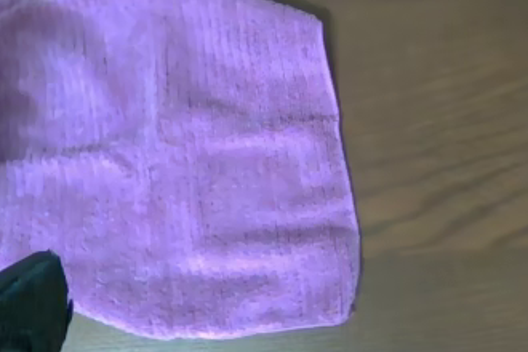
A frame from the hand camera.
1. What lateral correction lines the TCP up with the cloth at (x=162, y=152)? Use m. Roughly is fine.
0.11 meters to the left.
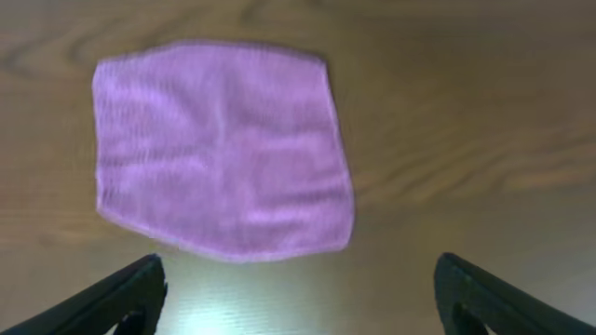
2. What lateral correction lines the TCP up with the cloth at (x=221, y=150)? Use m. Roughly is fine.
0.09 meters to the left.
